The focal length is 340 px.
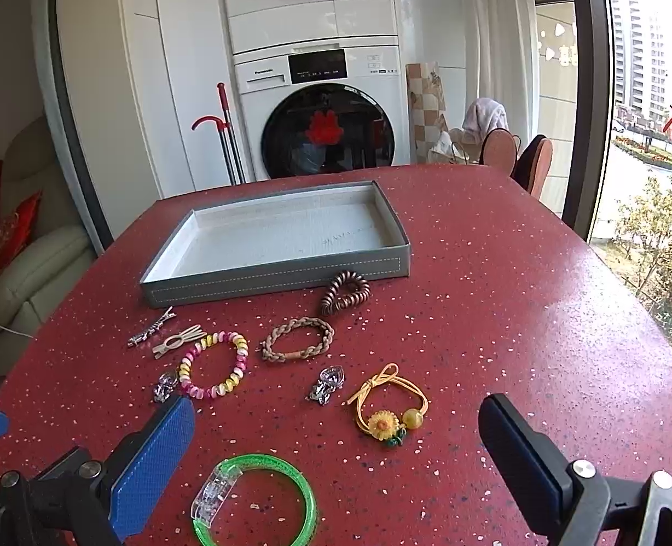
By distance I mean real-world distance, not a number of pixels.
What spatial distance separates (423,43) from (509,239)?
1.183 meters

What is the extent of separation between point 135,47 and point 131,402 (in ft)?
3.507

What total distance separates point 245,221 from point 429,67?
106.5cm

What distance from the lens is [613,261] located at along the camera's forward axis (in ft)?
5.537

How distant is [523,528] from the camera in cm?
12.7

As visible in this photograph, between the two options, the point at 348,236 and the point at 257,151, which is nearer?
the point at 348,236

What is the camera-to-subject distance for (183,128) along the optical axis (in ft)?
3.734

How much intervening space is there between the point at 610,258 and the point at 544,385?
2.288 meters

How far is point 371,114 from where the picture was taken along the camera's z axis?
1.132 meters

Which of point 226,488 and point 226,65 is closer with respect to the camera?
point 226,488

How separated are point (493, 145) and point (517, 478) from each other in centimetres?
89.4

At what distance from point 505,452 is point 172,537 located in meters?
0.195

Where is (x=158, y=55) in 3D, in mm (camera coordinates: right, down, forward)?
(-634, -806, 907)

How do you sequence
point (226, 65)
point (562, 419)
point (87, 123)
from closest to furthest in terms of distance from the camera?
point (562, 419) → point (87, 123) → point (226, 65)

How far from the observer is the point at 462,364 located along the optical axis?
0.781ft

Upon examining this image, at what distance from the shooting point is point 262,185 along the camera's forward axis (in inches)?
25.50

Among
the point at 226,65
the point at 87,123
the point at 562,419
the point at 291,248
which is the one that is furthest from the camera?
the point at 226,65

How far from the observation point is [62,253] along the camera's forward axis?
0.865 m

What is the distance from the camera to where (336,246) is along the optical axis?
395 millimetres

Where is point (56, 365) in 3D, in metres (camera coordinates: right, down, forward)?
(-0.323, 0.098, 0.277)

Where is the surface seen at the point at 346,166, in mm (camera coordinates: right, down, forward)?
(38, -407, 1244)

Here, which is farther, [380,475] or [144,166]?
[144,166]

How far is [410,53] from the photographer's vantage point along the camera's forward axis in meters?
1.130
